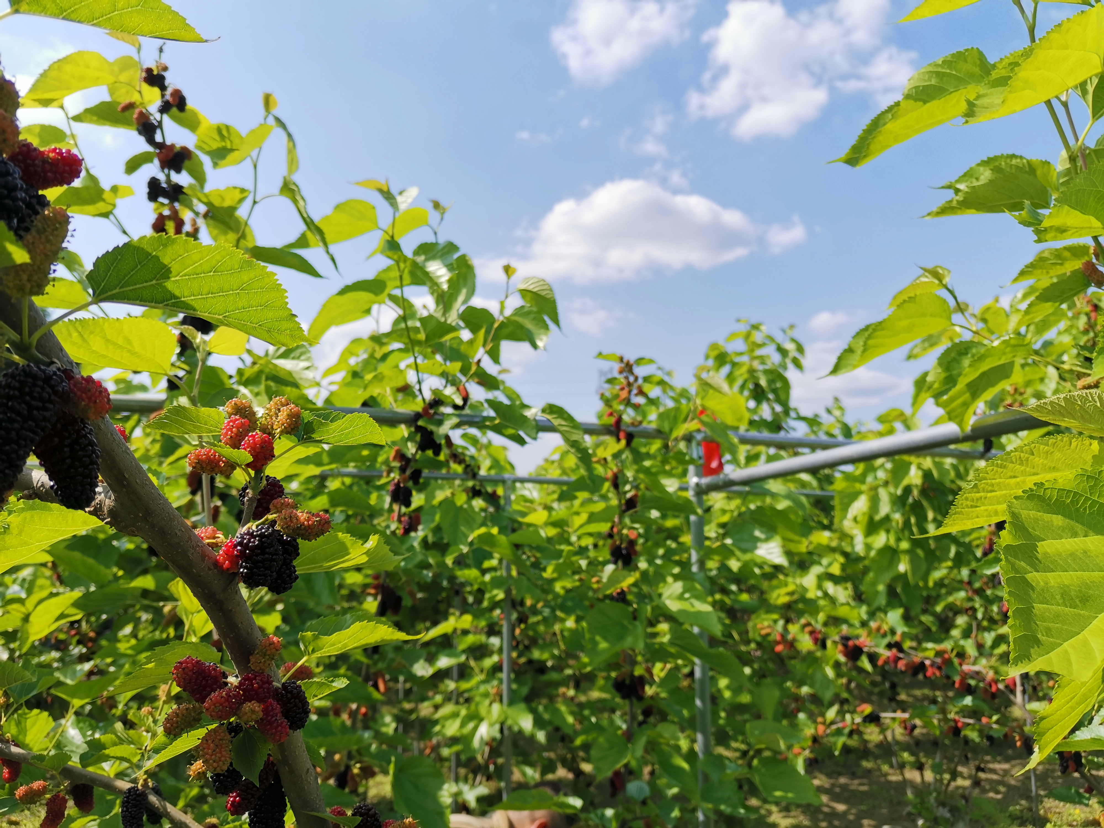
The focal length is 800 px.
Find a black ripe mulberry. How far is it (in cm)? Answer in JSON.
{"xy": [71, 461], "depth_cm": 23.5}
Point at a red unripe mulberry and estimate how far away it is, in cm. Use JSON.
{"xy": [45, 166], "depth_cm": 24.3}
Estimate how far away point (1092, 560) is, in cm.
24.2
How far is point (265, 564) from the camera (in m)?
0.283
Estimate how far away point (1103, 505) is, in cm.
24.9
